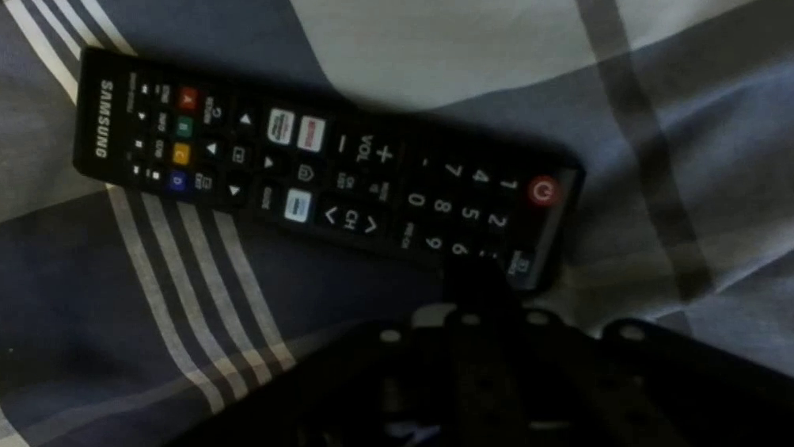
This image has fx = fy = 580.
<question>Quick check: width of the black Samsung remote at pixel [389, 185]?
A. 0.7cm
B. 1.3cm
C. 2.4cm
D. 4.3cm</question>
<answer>D.</answer>
